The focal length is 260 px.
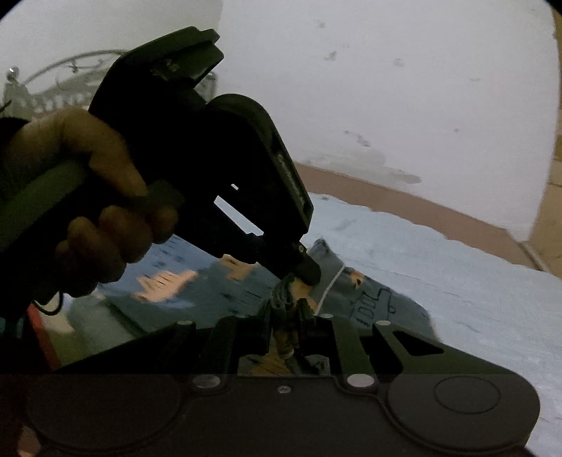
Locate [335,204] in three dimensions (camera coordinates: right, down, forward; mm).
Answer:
(129, -98, 665)

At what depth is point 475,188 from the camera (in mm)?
1075

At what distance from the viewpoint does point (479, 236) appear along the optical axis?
2.734ft

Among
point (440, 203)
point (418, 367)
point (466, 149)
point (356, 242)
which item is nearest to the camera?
point (418, 367)

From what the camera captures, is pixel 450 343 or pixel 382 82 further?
pixel 382 82

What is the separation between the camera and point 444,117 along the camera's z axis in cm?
104.8

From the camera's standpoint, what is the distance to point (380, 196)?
109.4 cm

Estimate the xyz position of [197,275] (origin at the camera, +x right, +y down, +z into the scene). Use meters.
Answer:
(-0.103, 0.040, 0.297)

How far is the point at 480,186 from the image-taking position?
1.053 m

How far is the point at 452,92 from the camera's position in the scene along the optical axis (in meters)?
0.974

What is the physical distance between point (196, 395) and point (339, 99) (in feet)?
5.039

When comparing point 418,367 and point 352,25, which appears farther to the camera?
point 352,25

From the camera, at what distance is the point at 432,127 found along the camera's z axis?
1100mm

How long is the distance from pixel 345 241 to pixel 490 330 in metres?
0.299

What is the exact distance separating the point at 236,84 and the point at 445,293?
1807mm

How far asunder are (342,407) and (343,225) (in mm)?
508

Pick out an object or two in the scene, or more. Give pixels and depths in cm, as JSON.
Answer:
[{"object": "white wall", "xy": [386, 88], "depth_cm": 114.8}]

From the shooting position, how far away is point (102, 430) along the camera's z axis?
0.032 metres
